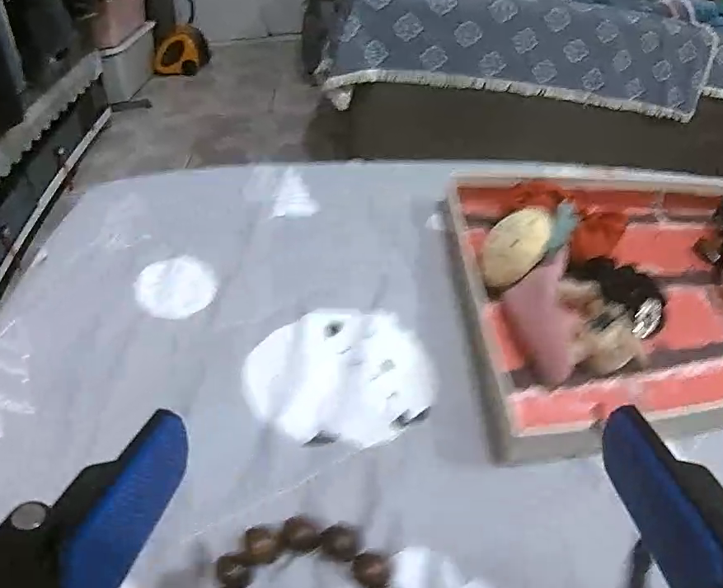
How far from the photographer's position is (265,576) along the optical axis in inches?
8.45

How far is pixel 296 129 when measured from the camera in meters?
2.166

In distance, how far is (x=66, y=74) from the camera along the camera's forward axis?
175.4 cm

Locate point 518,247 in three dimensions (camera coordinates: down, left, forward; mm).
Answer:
(-29, -102, 318)

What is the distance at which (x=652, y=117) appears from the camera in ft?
4.989

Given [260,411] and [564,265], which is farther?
[564,265]

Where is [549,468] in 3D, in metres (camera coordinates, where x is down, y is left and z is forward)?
(0.097, -0.102, 0.254)

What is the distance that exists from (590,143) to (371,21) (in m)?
0.881

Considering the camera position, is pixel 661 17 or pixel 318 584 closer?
pixel 318 584

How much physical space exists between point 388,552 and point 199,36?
10.424ft

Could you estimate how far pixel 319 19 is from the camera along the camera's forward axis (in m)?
2.328

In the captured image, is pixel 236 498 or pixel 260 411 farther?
pixel 260 411

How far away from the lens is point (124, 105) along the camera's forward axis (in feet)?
7.834

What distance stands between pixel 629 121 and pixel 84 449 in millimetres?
1827

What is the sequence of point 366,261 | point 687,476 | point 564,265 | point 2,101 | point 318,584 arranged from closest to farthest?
point 687,476, point 318,584, point 564,265, point 366,261, point 2,101

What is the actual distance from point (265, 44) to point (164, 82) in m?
0.808

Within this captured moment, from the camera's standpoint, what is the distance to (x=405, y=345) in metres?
0.315

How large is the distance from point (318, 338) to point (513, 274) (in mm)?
132

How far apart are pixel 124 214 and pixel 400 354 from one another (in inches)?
10.76

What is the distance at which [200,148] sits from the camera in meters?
2.048

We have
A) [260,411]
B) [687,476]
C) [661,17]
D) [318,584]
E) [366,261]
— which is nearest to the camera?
[687,476]

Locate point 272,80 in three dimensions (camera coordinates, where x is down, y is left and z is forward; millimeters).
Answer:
(-1170, 505, 2604)

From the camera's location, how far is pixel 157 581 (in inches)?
8.16
